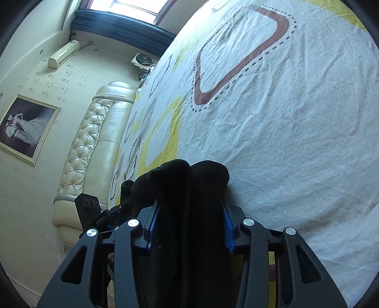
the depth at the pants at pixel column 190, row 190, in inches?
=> About 4.2 inches
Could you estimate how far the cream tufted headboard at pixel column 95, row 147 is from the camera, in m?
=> About 1.225 meters
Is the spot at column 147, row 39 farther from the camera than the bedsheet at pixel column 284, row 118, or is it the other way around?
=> The spot at column 147, row 39
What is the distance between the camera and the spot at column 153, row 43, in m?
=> About 2.149 meters
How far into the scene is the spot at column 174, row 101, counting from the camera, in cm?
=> About 33.8 centimeters
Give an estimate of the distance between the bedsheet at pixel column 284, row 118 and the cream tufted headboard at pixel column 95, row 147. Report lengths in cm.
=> About 153.6 centimeters
